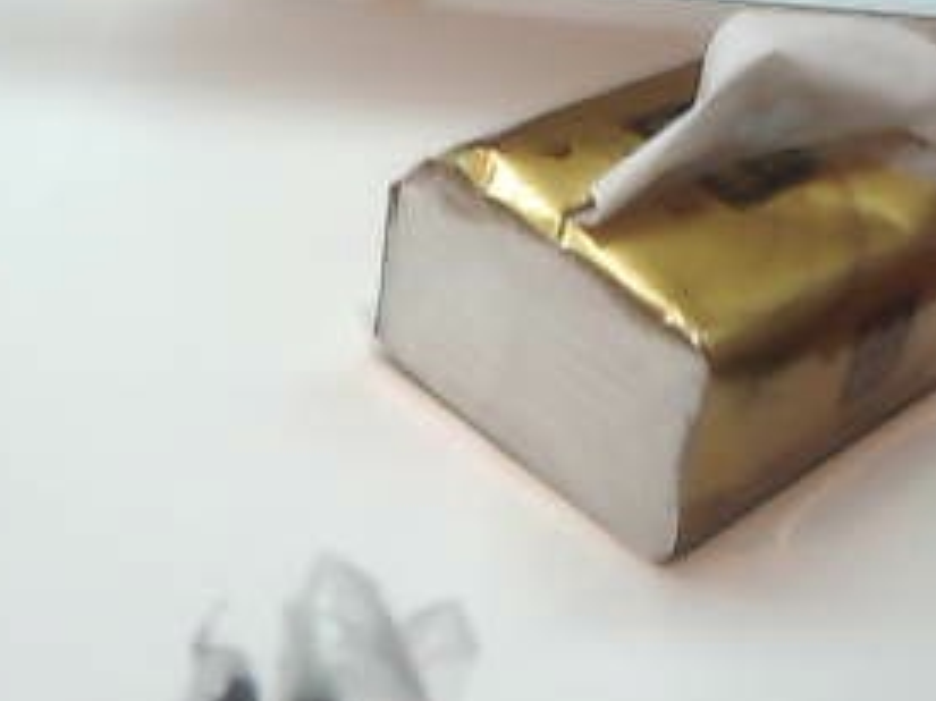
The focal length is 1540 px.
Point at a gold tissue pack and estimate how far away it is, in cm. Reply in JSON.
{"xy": [675, 355], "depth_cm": 32.2}
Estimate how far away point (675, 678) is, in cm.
31.3
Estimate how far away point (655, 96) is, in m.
0.40
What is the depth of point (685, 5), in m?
0.64
